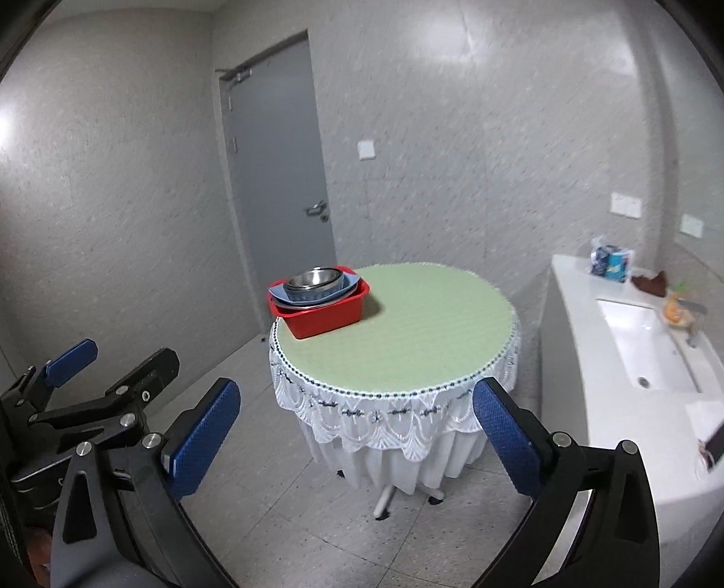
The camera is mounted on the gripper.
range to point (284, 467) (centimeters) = 114.4
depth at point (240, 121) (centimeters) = 153.4
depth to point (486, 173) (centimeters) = 104.0
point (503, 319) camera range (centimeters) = 58.4
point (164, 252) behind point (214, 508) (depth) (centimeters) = 57.9
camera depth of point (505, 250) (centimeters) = 114.6
